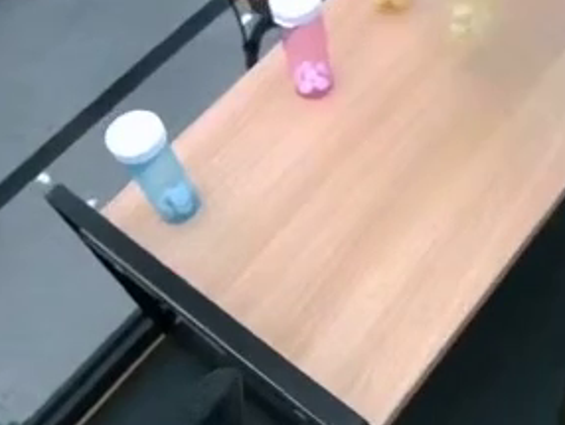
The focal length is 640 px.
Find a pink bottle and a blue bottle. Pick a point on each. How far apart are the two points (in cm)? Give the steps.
Pink bottle: at (295, 0), depth ≈ 31.9 cm
Blue bottle: at (137, 143), depth ≈ 29.0 cm
Gap in the image plane ≈ 10.4 cm
Depth gap = 31.9 - 29.0 = 2.9 cm
Distance = √(gap in the image plane² + depth gap²) = √(10.4² + 2.9²) = 10.8 cm
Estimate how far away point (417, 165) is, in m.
0.34
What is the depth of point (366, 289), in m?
0.31
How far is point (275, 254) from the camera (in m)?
0.33
